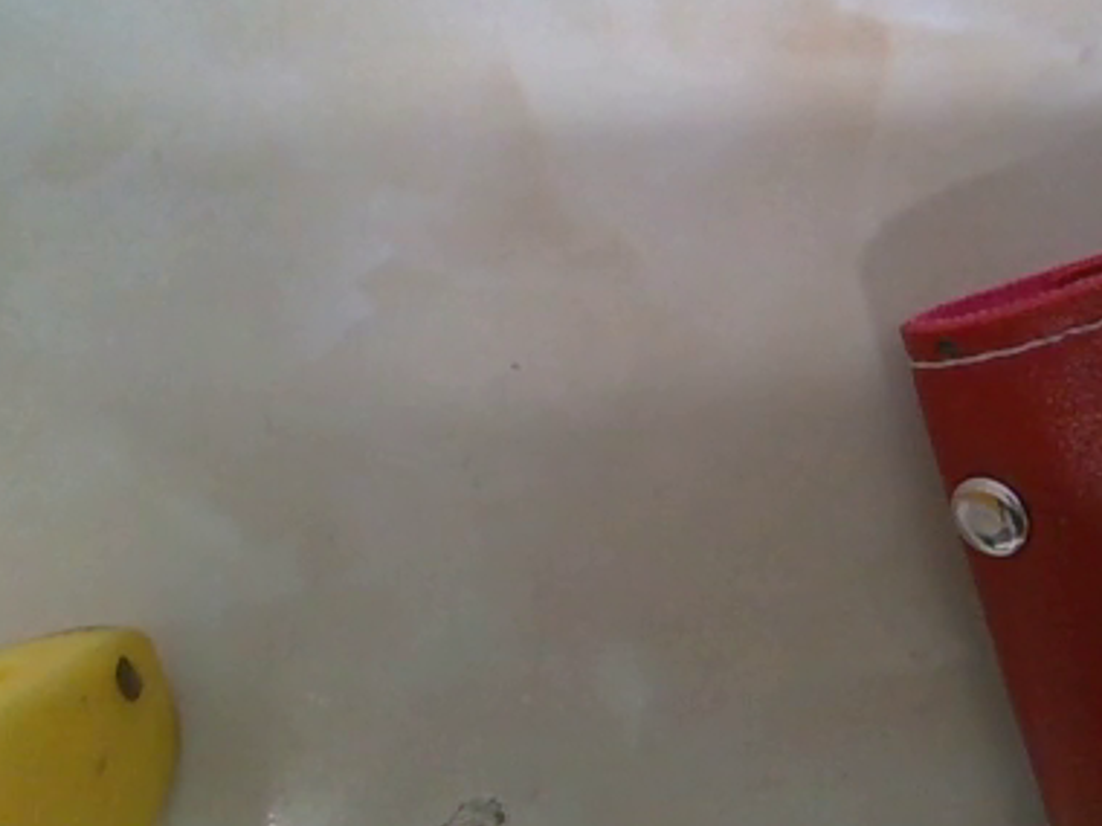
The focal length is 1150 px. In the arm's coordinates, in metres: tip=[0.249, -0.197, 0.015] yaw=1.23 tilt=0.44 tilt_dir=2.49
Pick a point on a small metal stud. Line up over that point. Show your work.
Small metal stud: at (990, 514)
Going straight down, the gripper lands at: (723, 666)
Gap right in the image ≈ 0.020 m
Gap up in the image ≈ 0.017 m
Image right, in the arm's axes = (cos(yaw), sin(yaw)) = (cos(1.23), sin(1.23)) = (0.334, 0.942)
Image up, in the arm's axes = (-sin(yaw), cos(yaw)) = (-0.942, 0.334)
Move = gap right × image right + gap up × image up = 0.020 × (0.334, 0.942) + 0.017 × (-0.942, 0.334) = (-0.009, 0.025) m
Target = tip + move = (0.249, -0.197) + (-0.009, 0.025) = (0.240, -0.172) m
Length of the move = √((-0.009)² + 0.025²) = 0.027 m
Already lined up (within 0.02 m)? 0.027 ≥ 0.02, so no
